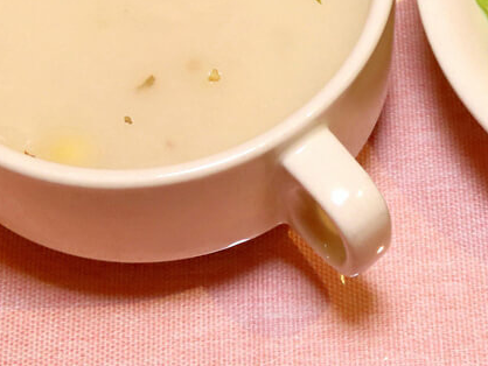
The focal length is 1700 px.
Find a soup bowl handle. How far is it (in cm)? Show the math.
Location: (333, 203)
Opposite edges: (299, 140), (368, 266)
Apparent size = sqrt((368 - 299)^2 + (266 - 140)^2) = 144 px
Actual size: about 2.7 cm
Distance from the camera = focal length * actual size / apparent size = 1700 * 2.7 / 144 = 31.9 cm
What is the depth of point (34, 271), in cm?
37.3
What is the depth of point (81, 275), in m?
0.372
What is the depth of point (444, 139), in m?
0.397
